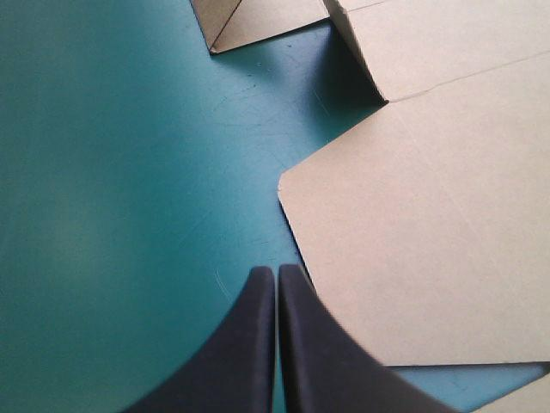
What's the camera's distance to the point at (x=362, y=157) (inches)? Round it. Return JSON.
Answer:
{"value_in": 11}
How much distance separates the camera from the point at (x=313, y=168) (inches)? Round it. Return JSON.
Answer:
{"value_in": 11}
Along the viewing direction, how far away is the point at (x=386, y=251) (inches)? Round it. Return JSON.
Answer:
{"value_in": 10}
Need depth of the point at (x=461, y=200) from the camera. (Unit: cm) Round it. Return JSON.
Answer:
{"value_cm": 27}
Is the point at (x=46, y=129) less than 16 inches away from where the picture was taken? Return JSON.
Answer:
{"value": true}
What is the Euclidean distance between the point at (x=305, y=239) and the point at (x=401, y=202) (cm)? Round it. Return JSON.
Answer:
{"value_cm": 7}
